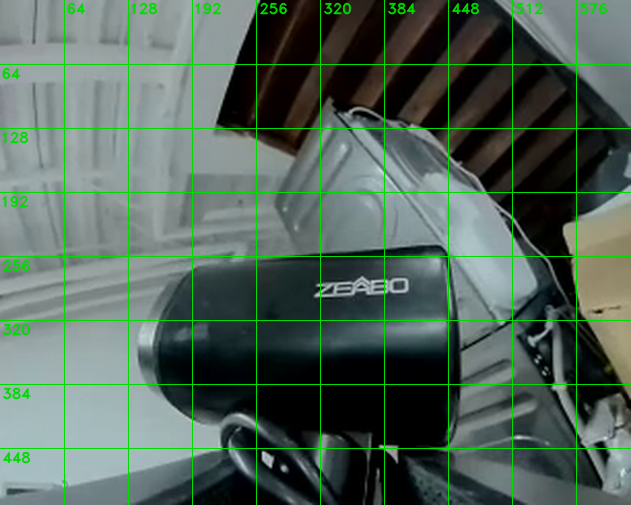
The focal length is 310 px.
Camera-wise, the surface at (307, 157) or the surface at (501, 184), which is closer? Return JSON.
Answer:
{"answer": "surface at (307, 157)"}
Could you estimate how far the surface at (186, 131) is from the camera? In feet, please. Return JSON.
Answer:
{"answer_ft": 5.1}
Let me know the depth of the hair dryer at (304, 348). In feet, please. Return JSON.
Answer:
{"answer_ft": 0.3}
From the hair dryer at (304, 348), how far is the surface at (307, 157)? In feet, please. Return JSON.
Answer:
{"answer_ft": 3.5}
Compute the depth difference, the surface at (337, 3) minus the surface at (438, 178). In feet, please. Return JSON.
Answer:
{"answer_ft": 1.5}
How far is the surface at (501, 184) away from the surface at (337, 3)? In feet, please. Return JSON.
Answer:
{"answer_ft": 5.1}
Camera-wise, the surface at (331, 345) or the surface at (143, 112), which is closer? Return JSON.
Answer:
{"answer": "surface at (331, 345)"}
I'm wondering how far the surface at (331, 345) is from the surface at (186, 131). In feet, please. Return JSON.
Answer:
{"answer_ft": 5.7}
